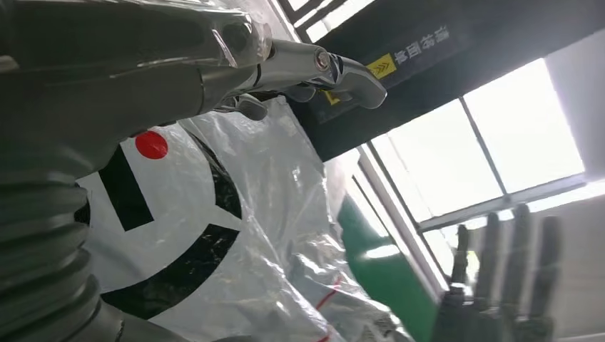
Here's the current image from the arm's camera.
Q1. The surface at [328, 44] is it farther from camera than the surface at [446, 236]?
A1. no

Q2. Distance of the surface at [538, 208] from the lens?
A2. 1104 mm

